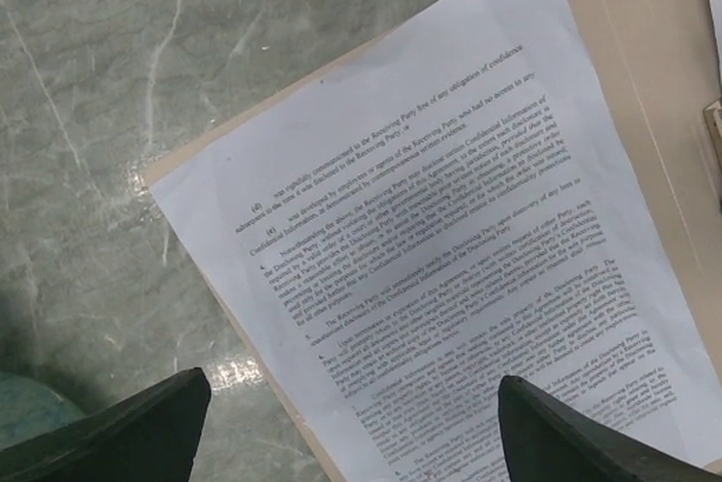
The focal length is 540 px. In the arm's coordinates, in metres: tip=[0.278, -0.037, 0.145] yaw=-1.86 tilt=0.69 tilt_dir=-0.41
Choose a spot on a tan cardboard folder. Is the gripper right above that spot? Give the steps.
Tan cardboard folder: pixel (646, 35)
Where the gripper would land: (336, 303)
Offset right in the image: about 0.152 m
Offset up in the image: about 0.135 m
Image right, in the arm's axes = (cos(yaw), sin(yaw)) = (cos(-1.86), sin(-1.86)) = (-0.285, -0.958)
Image up, in the arm's axes = (-sin(yaw), cos(yaw)) = (0.958, -0.285)
Move = offset right * image right + offset up * image up = 0.152 * (-0.285, -0.958) + 0.135 * (0.958, -0.285) = (0.086, -0.184) m
Goal = tip + move = (0.278, -0.037) + (0.086, -0.184) = (0.364, -0.221) m
Distance to move = sqrt(0.086^2 + (-0.184)^2) = 0.203 m
Lined up (within 0.02 m)? 0.203 >= 0.02, so no
